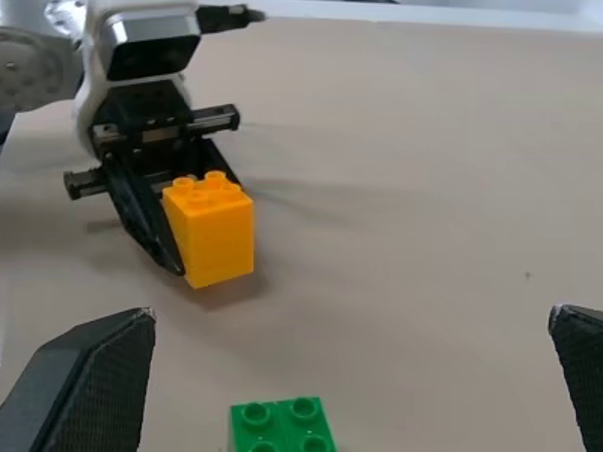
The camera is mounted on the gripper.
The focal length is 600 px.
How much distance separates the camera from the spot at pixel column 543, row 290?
31.5 centimetres or so.
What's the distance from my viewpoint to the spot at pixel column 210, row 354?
The depth is 24.7 centimetres.
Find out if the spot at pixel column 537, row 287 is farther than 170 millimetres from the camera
Yes
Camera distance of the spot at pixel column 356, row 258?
Estimated at 32.2 centimetres.
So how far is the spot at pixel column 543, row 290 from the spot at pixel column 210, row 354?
18.1 centimetres
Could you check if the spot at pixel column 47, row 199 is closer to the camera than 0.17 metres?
No
